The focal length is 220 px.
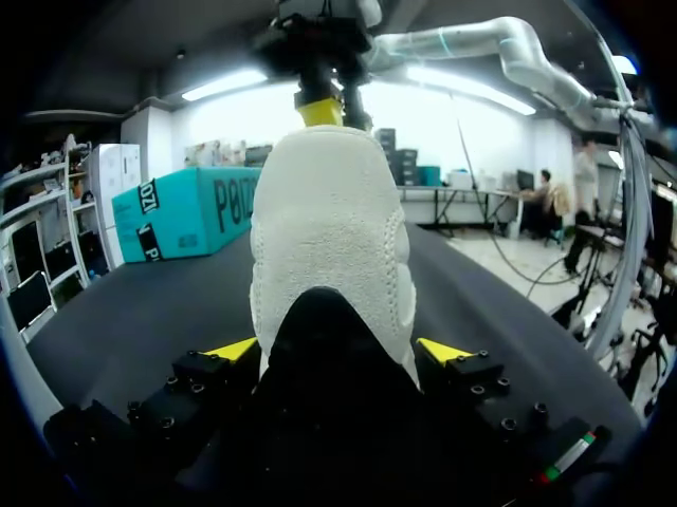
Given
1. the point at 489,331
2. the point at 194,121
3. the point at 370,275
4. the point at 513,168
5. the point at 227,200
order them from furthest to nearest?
the point at 513,168 > the point at 194,121 > the point at 227,200 > the point at 489,331 > the point at 370,275

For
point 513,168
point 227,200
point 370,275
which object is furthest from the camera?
point 513,168

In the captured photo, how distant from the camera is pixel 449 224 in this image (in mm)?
3234

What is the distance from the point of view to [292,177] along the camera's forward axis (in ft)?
0.252

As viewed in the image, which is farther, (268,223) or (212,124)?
(212,124)

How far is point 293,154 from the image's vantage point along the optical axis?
0.077 metres

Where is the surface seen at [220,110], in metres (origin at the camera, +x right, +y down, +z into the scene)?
(-1.820, -2.280, 2.503)

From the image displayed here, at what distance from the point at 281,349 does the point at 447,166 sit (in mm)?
3533

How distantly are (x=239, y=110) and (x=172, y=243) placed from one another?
3.329 meters

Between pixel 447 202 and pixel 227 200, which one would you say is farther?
pixel 447 202

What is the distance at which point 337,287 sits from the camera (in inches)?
2.90

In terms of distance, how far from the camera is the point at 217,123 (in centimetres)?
257.7

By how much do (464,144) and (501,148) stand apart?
2.909 ft

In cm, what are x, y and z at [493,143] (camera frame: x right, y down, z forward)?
(261.8, -197.3, 275.0)

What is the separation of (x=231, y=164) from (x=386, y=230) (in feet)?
11.436

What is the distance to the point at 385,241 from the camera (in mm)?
77

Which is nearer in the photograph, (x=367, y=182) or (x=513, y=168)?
(x=367, y=182)

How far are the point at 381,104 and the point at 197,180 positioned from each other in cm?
314.4

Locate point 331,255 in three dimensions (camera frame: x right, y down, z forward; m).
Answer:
(-0.003, -0.001, 0.074)

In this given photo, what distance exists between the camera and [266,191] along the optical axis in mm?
79

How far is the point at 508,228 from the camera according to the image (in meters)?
2.841

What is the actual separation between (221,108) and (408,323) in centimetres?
382.8

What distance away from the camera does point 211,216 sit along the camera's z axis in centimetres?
34.8
